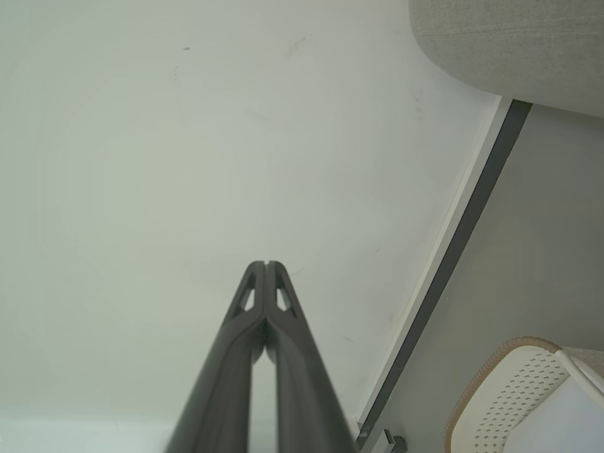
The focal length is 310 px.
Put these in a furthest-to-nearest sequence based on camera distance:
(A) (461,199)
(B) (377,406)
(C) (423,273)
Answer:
(B) (377,406) → (C) (423,273) → (A) (461,199)

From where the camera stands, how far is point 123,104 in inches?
18.74

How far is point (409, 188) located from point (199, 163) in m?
0.40

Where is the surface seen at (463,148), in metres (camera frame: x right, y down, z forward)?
(0.298, -0.144, 0.608)

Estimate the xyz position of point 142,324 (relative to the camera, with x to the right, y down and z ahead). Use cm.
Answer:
(-38.4, 23.4, 68.5)

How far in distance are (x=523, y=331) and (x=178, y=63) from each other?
0.73 m

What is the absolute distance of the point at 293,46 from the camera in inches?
19.01

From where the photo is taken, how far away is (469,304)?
0.68 metres

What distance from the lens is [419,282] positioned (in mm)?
745

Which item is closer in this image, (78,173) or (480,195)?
(78,173)

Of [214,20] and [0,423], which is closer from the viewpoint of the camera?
[214,20]

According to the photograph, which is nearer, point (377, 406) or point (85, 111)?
point (85, 111)

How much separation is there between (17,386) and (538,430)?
1.17 m

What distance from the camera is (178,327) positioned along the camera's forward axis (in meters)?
0.71

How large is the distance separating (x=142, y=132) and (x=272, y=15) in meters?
0.27

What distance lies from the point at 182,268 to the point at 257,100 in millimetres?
366

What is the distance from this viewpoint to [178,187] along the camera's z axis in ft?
1.81

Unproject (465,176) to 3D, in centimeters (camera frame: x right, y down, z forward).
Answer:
(31.6, -9.6, 63.2)

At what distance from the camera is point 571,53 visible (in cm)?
20.4

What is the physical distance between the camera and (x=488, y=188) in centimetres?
64.8

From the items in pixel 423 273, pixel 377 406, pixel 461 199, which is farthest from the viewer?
pixel 377 406

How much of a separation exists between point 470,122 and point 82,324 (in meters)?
0.92

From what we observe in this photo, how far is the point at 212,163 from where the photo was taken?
54.3 centimetres
